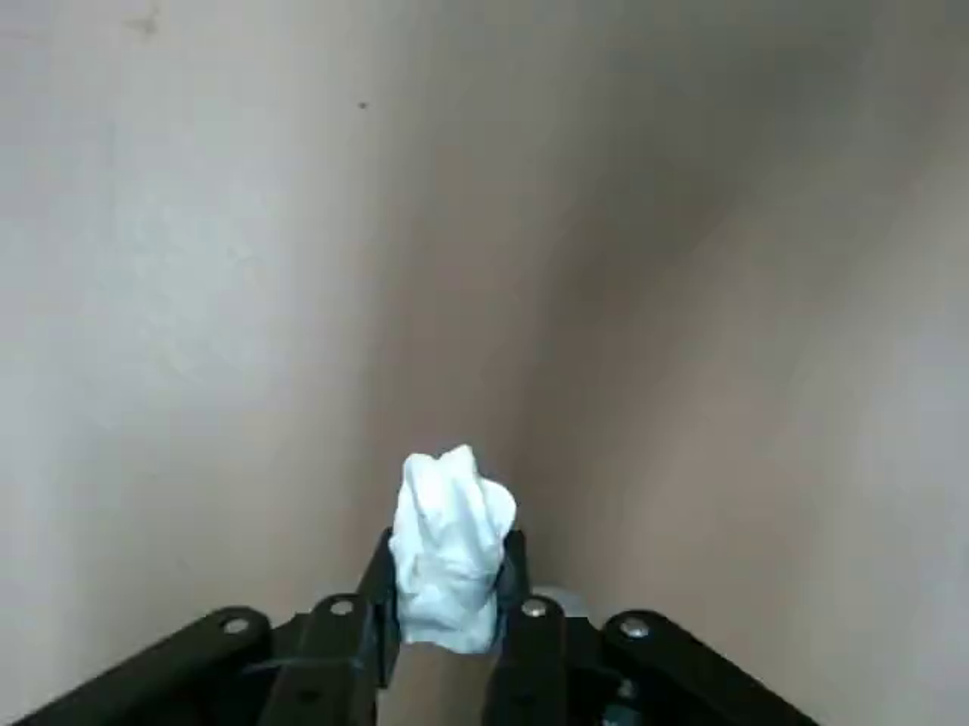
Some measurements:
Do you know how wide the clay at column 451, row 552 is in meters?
0.027
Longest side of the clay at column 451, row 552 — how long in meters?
0.048
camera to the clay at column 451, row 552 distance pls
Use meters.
0.139
